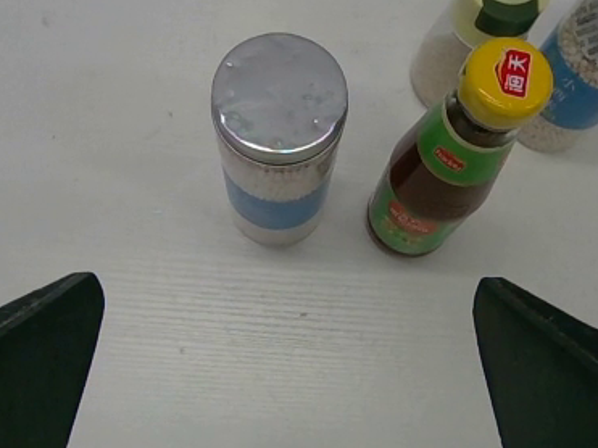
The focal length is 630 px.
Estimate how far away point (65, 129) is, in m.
0.405
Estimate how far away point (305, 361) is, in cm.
37.1
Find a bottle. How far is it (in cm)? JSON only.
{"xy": [440, 173], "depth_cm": 27.2}
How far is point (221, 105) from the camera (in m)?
0.254
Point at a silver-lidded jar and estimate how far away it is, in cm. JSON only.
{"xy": [279, 86], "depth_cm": 25.8}
